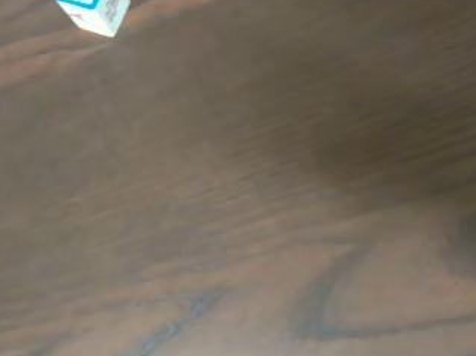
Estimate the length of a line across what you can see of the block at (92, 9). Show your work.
Actual size ≈ 3.9 cm
Edge pixels: (65, 9), (126, 9)
Size in pixels = 126 - 65 = 61 px
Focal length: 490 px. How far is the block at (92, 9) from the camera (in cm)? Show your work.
Distance from the camera = focal length · actual size / size in pixels = 490 · 3.9 / 61 = 31.3 cm
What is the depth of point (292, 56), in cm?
29.6
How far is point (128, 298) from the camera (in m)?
0.296
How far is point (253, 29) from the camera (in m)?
0.304
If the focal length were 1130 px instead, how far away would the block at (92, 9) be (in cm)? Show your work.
Distance from the camera = focal length · actual size / size in pixels = 1130 · 3.9 / 61 = 72.2 cm
